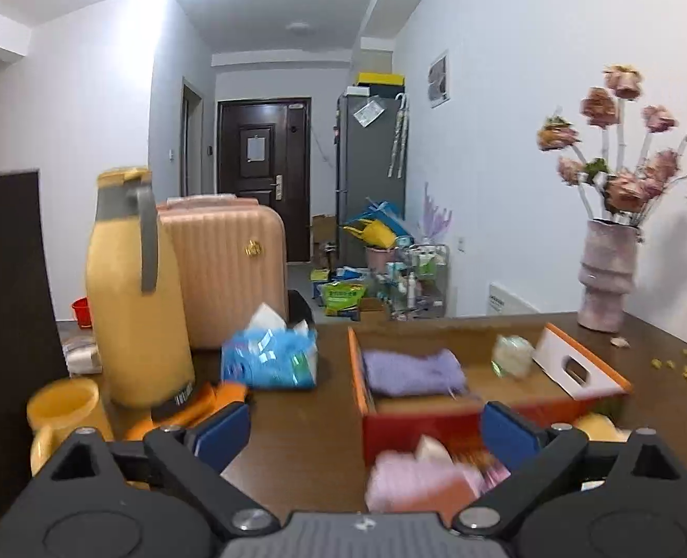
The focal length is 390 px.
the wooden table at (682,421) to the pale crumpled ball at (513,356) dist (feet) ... 1.0
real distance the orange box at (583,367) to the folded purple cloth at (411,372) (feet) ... 0.8
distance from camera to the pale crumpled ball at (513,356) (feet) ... 1.7
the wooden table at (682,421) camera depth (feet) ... 1.2
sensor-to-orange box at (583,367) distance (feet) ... 1.5
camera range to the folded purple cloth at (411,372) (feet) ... 1.7
